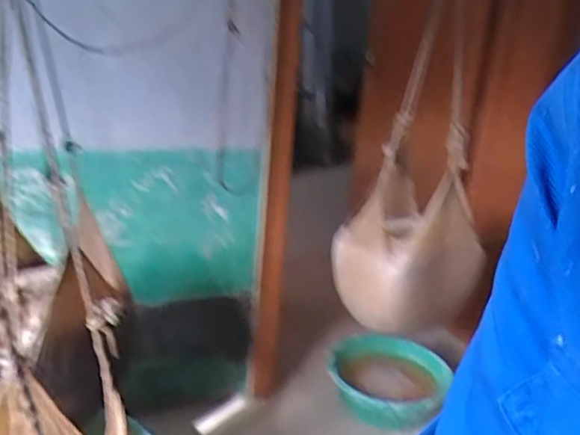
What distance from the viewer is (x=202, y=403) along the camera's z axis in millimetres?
1866

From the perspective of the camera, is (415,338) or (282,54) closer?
(282,54)

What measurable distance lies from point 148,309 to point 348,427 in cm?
73.6

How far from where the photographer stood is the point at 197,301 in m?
1.842

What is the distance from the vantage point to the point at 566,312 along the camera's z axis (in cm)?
20.7

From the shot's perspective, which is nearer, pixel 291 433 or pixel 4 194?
pixel 4 194

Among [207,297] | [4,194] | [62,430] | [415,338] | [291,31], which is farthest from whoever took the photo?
[415,338]

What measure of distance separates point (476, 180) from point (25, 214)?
1.524 meters

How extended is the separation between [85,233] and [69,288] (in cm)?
15.5

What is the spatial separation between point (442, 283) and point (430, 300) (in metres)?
0.059

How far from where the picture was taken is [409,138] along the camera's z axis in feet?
6.465

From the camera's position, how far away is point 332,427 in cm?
190.6

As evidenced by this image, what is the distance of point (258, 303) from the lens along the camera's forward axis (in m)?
1.973

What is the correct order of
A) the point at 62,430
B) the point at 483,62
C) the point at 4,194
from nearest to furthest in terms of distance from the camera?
1. the point at 62,430
2. the point at 4,194
3. the point at 483,62

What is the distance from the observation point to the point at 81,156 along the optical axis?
1315 millimetres

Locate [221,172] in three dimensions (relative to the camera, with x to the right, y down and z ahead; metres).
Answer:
(-0.195, -0.129, 1.710)

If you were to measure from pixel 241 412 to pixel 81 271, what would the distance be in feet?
4.289

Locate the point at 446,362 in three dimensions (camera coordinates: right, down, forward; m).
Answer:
(0.507, 0.469, 1.939)

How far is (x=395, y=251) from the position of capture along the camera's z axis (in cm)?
167.2

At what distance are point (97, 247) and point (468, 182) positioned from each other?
1430mm

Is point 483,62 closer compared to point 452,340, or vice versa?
point 452,340

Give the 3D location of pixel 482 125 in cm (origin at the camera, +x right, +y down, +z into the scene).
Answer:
(72.9, -34.7, 226.7)

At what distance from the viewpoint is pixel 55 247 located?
5.189ft
